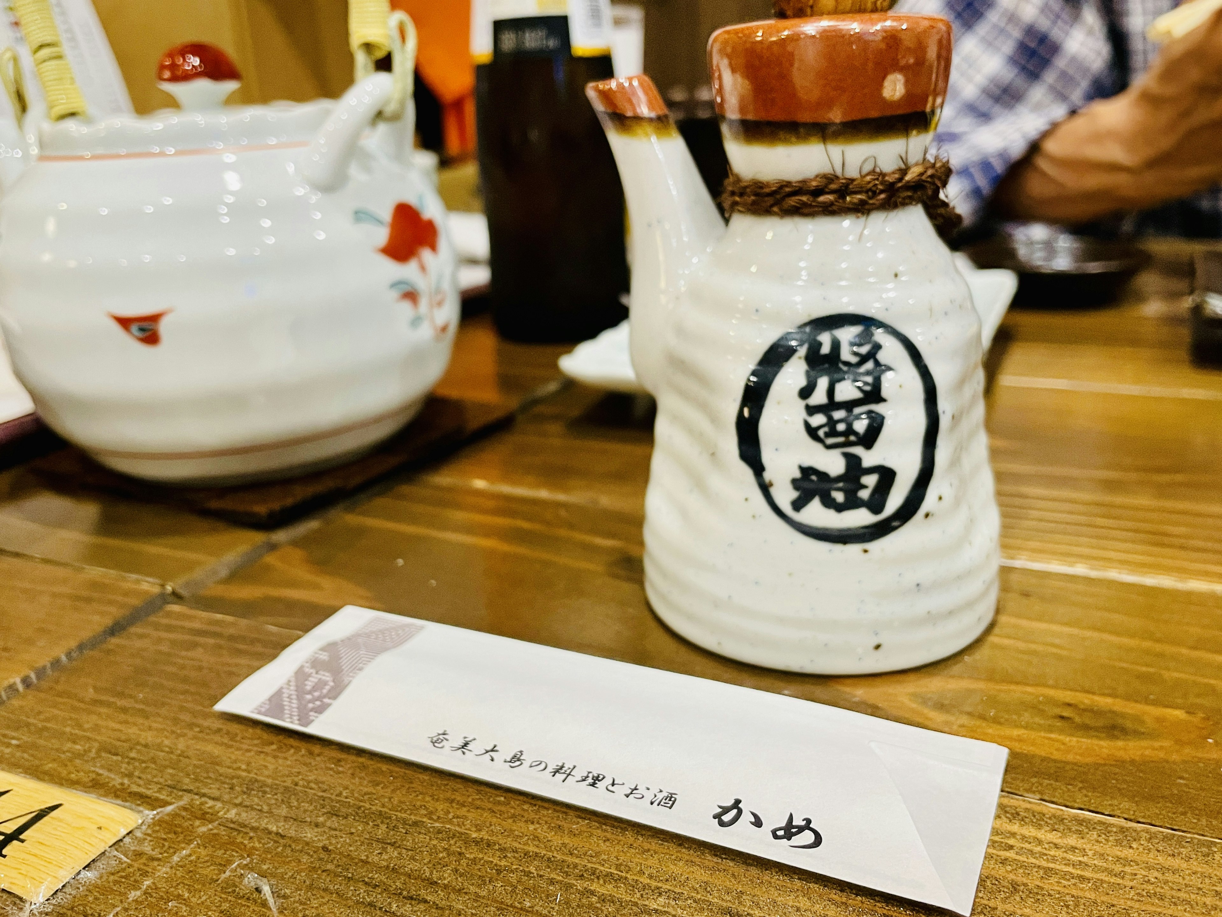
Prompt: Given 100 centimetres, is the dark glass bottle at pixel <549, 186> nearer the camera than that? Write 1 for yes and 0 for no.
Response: 1

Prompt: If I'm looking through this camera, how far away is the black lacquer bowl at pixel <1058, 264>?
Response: It's 62.7 centimetres away.

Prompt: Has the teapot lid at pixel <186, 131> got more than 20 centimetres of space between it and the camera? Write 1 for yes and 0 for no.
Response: 1

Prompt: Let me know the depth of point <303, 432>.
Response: 40.5 centimetres, roughly.

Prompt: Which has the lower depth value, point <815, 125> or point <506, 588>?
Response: Should be point <815, 125>.

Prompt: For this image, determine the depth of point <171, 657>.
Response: I'd estimate 33.0 centimetres.

